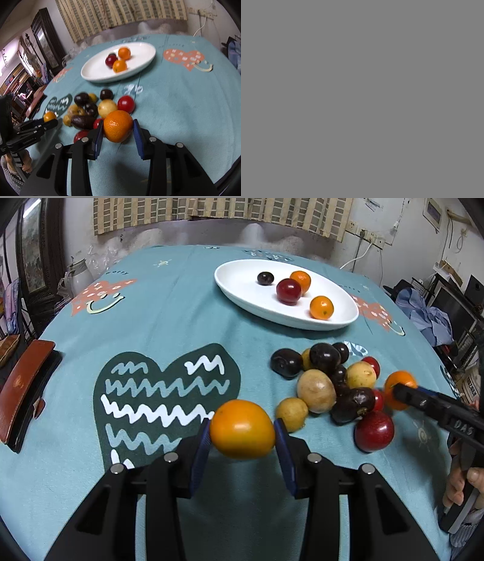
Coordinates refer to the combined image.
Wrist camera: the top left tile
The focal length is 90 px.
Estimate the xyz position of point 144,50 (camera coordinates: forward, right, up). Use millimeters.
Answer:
(290, 89, 172)

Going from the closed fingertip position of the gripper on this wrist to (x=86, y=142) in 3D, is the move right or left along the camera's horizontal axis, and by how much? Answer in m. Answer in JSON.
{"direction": "left", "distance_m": 0.030}

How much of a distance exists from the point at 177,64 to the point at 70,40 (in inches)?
62.52

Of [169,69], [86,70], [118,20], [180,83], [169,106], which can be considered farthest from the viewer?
[118,20]

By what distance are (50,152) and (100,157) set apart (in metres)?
0.090

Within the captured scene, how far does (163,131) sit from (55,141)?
231 millimetres

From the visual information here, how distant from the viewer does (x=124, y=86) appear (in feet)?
0.701

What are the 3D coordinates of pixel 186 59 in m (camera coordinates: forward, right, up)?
(0.204, 0.197, 0.115)

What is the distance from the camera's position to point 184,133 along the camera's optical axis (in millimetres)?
105

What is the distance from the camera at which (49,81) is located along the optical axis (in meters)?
1.502

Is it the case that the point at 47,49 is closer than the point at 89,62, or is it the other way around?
the point at 89,62

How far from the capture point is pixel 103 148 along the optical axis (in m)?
0.132

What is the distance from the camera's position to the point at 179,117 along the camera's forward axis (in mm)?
122

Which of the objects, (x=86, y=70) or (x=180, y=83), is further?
(x=86, y=70)

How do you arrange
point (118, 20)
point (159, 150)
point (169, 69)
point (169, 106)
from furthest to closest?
1. point (118, 20)
2. point (169, 69)
3. point (169, 106)
4. point (159, 150)

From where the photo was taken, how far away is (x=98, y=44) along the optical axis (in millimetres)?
652

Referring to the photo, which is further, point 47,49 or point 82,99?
point 47,49

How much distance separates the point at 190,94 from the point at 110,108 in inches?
5.96

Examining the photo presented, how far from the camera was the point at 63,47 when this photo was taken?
128.5cm

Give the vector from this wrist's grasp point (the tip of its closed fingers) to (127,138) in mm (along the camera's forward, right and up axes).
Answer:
(4, 11, -25)

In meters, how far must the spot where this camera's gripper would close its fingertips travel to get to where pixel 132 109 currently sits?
0.038

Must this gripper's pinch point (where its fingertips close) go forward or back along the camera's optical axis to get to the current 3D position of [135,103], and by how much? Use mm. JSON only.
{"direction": "forward", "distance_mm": 44}

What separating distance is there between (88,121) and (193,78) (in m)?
0.232

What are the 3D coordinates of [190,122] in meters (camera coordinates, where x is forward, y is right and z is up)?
(0.109, 0.111, -0.037)

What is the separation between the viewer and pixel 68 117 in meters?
0.173

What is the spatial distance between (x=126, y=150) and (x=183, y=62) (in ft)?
0.845

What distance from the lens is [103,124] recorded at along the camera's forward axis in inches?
4.48
